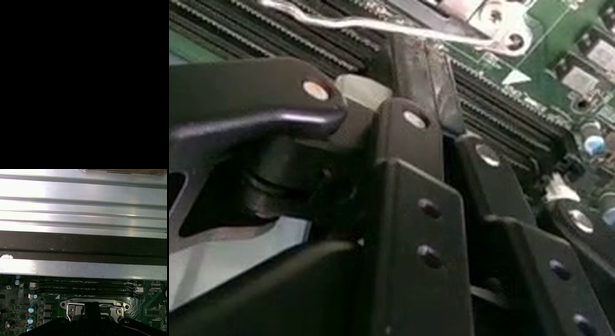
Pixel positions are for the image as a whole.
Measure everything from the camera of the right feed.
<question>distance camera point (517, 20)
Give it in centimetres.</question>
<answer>19.0</answer>
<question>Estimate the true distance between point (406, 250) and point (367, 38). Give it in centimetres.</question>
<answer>12.5</answer>
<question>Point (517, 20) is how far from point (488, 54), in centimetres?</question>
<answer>1.5</answer>
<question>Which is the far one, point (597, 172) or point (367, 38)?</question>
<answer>point (597, 172)</answer>
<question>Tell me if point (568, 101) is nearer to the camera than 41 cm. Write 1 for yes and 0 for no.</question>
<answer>1</answer>
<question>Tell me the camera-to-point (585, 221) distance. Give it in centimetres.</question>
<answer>12.1</answer>
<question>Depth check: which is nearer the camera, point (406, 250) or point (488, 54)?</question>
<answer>point (406, 250)</answer>
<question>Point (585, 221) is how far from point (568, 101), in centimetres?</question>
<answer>9.7</answer>
